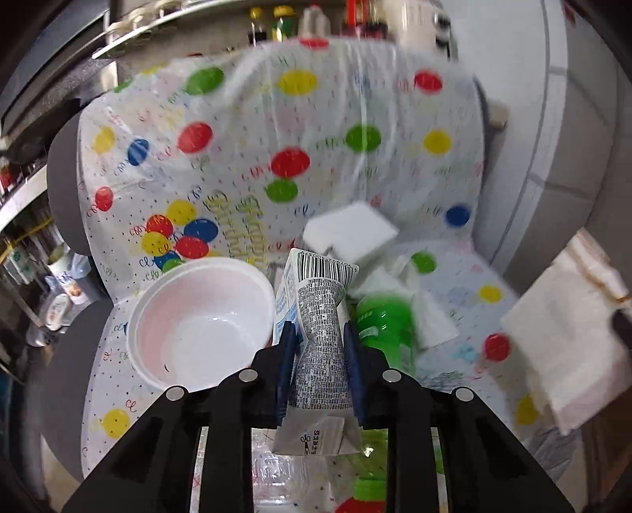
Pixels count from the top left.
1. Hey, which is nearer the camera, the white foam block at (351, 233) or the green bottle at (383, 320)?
green bottle
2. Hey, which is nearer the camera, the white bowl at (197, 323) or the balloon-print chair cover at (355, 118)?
white bowl
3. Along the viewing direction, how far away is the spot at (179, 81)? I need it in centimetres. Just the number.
20.6
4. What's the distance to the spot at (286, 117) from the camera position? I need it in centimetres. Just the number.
26.5
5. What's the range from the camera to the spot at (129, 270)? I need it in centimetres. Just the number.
32.3
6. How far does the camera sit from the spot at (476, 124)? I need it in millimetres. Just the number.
286
